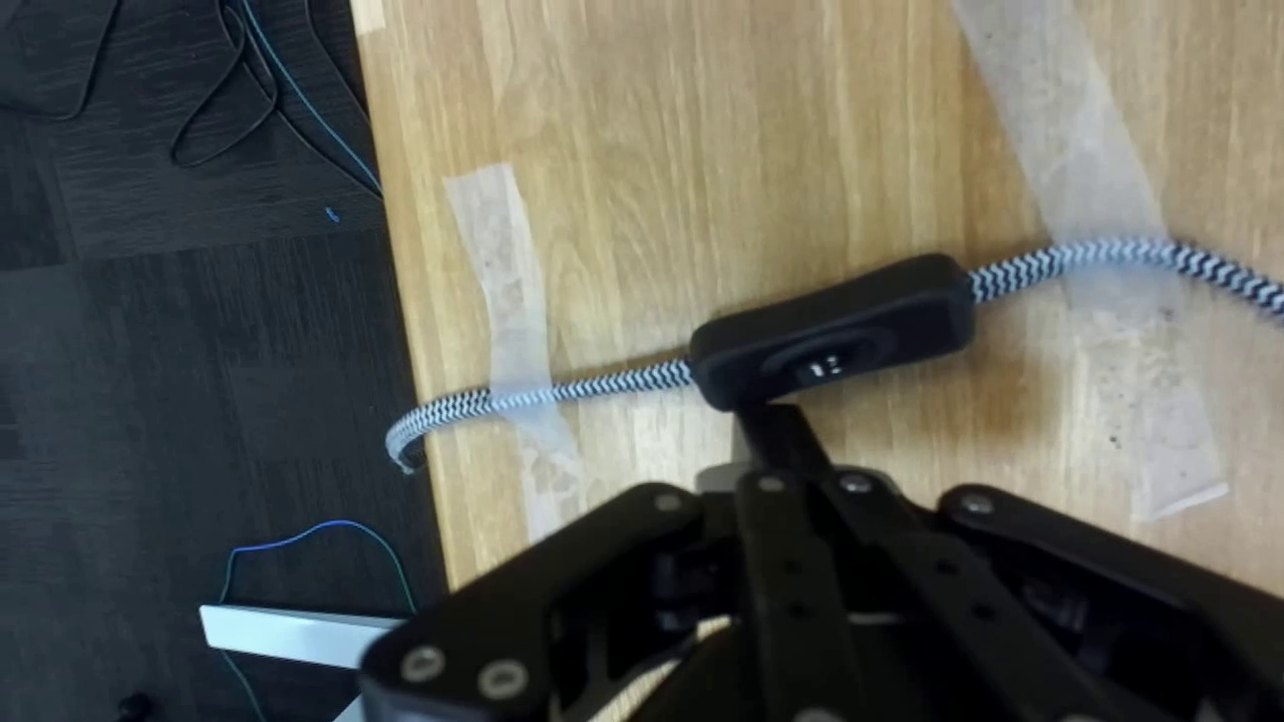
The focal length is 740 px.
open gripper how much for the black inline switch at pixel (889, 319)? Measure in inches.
0.7 in
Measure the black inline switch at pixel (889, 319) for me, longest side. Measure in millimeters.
56 mm
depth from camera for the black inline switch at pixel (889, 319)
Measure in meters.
0.141 m
